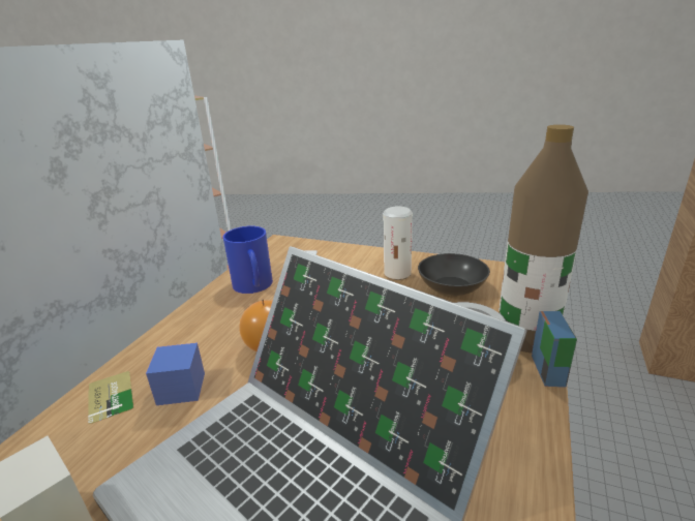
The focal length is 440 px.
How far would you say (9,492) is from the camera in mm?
381

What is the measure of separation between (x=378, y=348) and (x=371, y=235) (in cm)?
244.6

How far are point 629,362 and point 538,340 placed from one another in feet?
4.603

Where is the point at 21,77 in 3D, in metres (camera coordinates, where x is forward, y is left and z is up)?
(0.664, 0.494, 0.278)

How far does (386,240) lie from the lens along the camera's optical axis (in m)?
0.827

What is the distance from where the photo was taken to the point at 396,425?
0.463 meters

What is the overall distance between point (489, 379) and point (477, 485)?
0.426ft

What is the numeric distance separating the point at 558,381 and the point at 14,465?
607 millimetres

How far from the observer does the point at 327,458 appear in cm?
48.3

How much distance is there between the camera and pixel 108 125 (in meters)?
0.812

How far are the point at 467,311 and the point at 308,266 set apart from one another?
0.217m

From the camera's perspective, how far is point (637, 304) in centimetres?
205.8

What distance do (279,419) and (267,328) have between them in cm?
12.0

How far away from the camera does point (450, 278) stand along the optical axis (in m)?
0.842

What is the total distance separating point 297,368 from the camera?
1.813ft

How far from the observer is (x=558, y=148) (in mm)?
541

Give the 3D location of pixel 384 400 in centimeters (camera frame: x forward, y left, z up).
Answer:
(47.6, -3.9, -15.1)

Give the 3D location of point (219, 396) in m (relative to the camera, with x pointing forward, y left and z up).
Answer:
(0.594, 0.172, -0.183)
